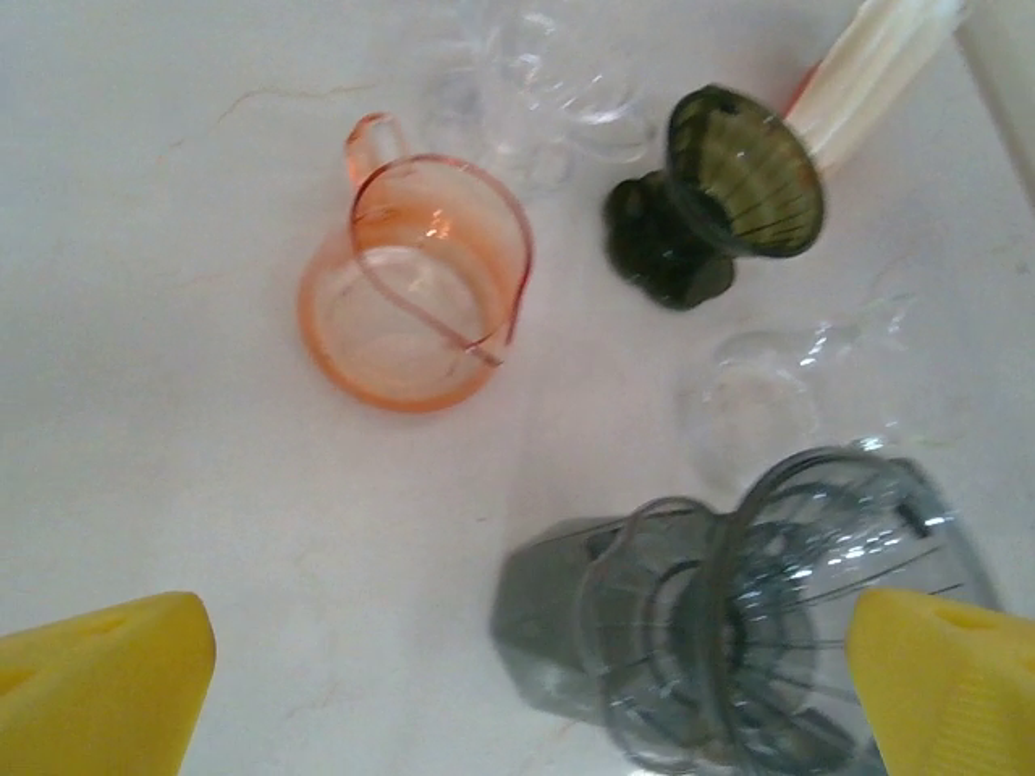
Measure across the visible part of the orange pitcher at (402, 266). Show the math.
Real span ≈ 10.4 cm
Opposite edges: (326, 241), (518, 304)
Apparent span = √((518 - 326)² + (304 - 241)²) = 202 px
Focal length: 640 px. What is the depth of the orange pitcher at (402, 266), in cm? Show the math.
Depth = focal length · real span / apparent span = 640 · 10.4 / 202 = 33.0 cm
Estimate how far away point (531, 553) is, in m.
0.315
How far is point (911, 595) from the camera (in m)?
0.086
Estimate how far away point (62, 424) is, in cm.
25.7
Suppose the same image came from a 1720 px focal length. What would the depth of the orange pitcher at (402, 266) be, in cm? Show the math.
Depth = focal length · real span / apparent span = 1720 · 10.4 / 202 = 88.6 cm
